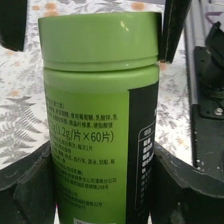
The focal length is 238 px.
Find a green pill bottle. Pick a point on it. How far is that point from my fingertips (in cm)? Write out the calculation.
Where the fingertips would meet: pixel (102, 143), depth ≈ 14.9 cm
Green pill bottle: pixel (99, 110), depth ≈ 8.6 cm
Forward = object depth − fingertip depth = 8.6 − 14.9 = -6.3 cm
Right of the fingertips ≈ 0.0 cm
Down from the fingertips ≈ -2.0 cm
Total distance = √(forward² + right² + down²) = √((-6.3)² + 0.0² + (-2.0)²) = 6.6 cm
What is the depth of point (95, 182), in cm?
9.6
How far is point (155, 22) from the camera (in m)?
0.09
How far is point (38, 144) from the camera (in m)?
0.42
